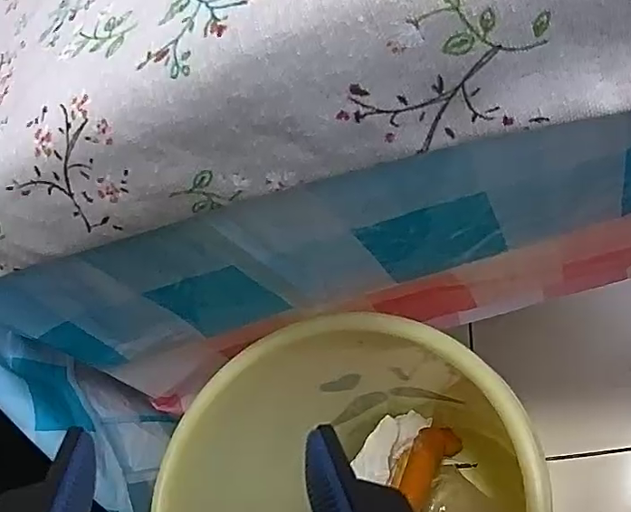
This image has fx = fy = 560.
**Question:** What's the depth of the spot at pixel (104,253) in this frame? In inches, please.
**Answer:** The camera is 8.9 in from the spot at pixel (104,253).

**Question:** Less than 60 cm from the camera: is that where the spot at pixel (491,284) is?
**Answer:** yep

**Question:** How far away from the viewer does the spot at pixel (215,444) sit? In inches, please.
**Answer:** It's roughly 12.8 in from the lens.

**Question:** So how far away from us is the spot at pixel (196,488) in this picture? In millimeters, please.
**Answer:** Looks like 314 mm.

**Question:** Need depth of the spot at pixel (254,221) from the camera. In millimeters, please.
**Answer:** Somewhere near 206 mm.

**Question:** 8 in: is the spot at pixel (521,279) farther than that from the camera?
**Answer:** yep

